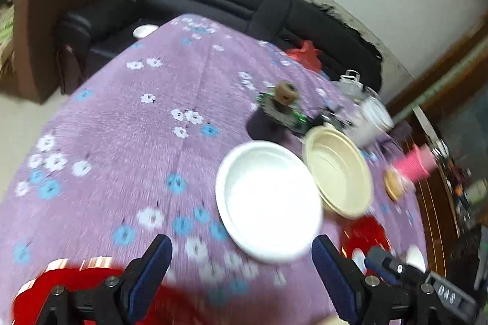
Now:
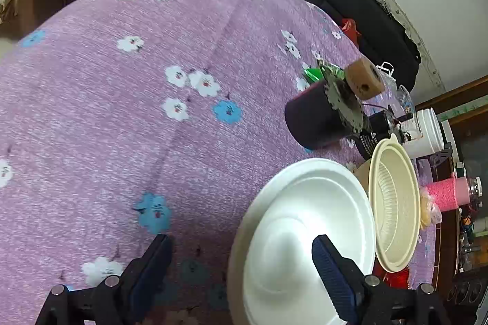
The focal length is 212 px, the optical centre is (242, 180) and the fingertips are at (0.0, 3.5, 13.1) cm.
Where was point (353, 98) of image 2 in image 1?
[285, 106]
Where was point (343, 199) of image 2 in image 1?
[283, 164]
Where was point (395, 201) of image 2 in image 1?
[346, 170]
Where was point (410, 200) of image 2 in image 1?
[358, 168]
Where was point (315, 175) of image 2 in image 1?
[258, 150]
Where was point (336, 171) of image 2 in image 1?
[272, 147]
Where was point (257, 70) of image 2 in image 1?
[224, 104]
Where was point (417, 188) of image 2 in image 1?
[363, 159]
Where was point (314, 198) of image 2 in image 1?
[263, 165]
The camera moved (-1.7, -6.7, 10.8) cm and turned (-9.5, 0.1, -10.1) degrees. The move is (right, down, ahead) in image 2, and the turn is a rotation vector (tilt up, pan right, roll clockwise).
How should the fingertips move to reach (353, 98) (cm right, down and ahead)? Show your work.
Same point in image 1: (285, 106)
Lens distortion: too large to triangulate
Depth by eye ≈ 16.1 cm
Right of the camera ≈ 9.9 cm
Down from the camera ≈ -7.4 cm
Offset = (right, down, depth) − fingertips = (9.9, -7.4, 16.1) − (0.0, 3.5, 13.1) = (9.9, -10.9, 3.0) cm
Is that point where the fingertips would close? no
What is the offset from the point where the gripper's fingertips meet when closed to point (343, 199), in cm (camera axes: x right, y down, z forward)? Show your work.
Same point in image 1: (283, 164)
Lens distortion: small
Without the rotation = (283, 164) rotated by (9.5, -0.1, 10.1) degrees = (289, 136)
Shift in y = 136 − 199 = -63 px
Pixels from centre = 136 − 180 = -44 px
Depth = (focal length × move down − pixels from centre × move ahead) / shift = (212 × (-6.7) − (-44) × 10.8) / (-63) = (-1420.4 − (-475.2)) / (-63) = -945.2 / (-63) = 15.0 cm
Right of the camera ≈ 7.8 cm
Down from the camera ≈ 1.5 cm
Offset = (right, down, depth) − fingertips = (7.8, 1.5, 15.0) − (0.0, 3.5, 13.1) = (7.8, -2.0, 1.9) cm
Is that point where the fingertips would close? no
